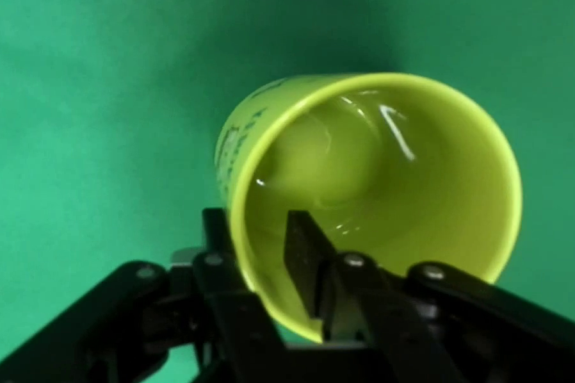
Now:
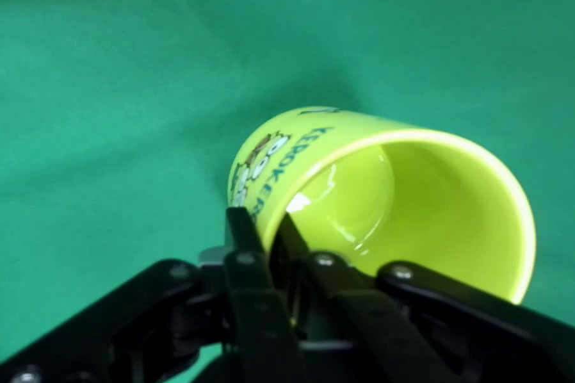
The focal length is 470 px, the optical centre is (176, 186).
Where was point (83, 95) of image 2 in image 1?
out of view
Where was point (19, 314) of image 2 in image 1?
out of view
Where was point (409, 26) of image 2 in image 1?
out of view
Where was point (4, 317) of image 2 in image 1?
out of view
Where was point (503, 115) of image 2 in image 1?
out of view
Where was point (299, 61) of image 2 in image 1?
out of view
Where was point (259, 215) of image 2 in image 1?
moved
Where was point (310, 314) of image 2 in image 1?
on the gripper
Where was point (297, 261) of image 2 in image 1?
on the gripper
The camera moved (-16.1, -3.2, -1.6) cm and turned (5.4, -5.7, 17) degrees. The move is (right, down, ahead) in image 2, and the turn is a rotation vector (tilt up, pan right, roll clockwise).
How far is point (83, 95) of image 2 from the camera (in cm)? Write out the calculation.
In image 1: out of view, so can't triangulate
Estimated depth ≈ 25.2 cm
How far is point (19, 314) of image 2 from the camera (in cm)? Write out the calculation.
In image 1: out of view, so can't triangulate
Estimated depth ≈ 27.4 cm
